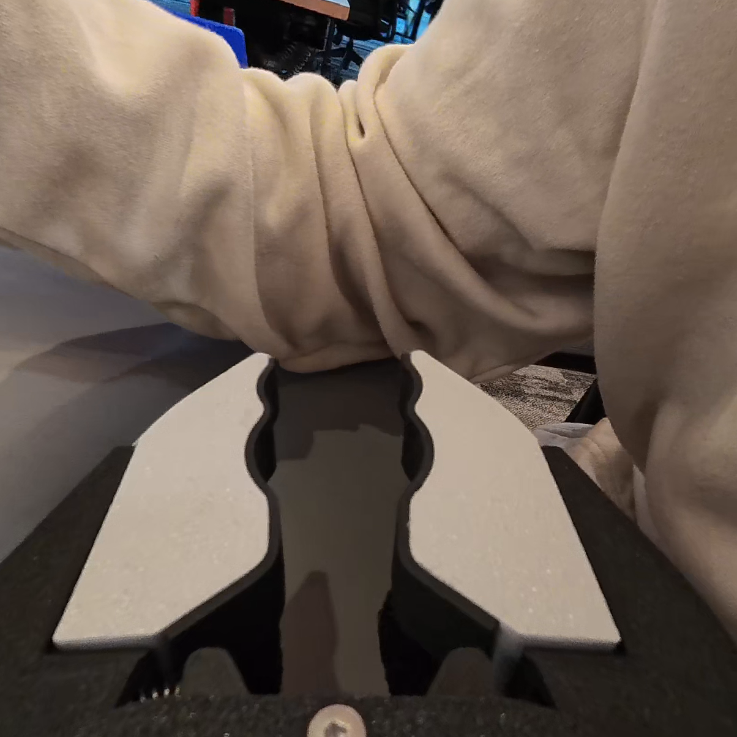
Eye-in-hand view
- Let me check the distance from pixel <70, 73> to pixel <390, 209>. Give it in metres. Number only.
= 0.115
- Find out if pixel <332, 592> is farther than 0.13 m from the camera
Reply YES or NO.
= YES
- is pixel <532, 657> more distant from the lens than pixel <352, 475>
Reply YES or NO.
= NO
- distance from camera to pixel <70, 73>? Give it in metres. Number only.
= 0.136
